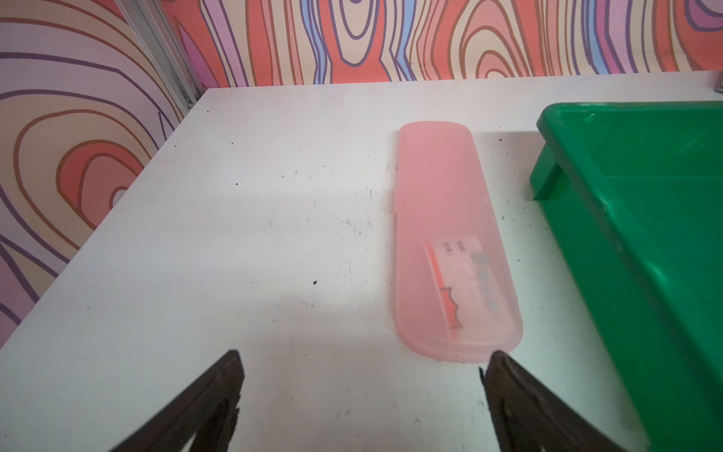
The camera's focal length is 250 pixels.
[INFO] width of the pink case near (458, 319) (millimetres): 74
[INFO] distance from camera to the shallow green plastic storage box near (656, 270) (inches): 4
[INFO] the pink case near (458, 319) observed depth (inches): 6
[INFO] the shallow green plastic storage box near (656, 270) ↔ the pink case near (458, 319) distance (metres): 0.09
